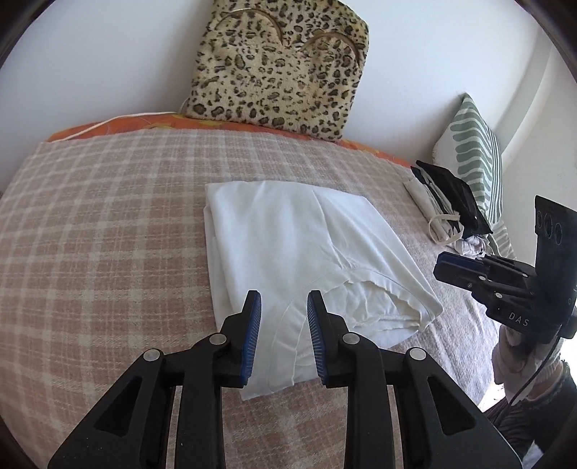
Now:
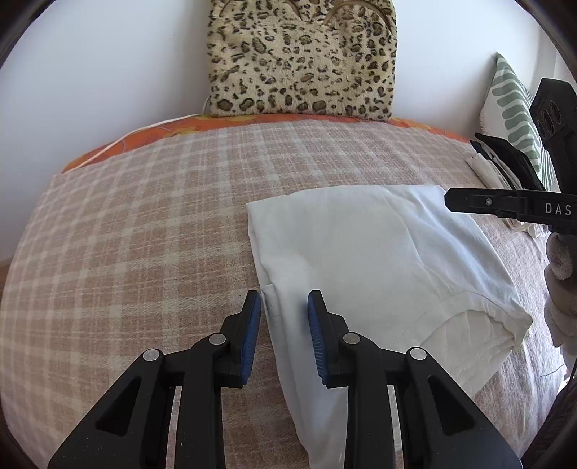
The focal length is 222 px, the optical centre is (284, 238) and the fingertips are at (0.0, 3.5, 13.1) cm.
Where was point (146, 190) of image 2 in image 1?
[127, 170]
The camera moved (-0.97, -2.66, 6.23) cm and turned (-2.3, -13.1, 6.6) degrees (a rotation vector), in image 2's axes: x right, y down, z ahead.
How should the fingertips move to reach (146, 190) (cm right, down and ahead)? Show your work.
Match in image 1: (127, 170)
Lens distortion: too large to triangulate
Estimated depth ~ 20.2 cm
Right of the camera ~ -14.9 cm
Down from the camera ~ -5.2 cm
From the fingertips = (right, down, depth) - fingertips = (-14.9, -5.2, 20.2) - (0.0, 3.5, 13.1) = (-14.9, -8.7, 7.1) cm
Between the fingers? no
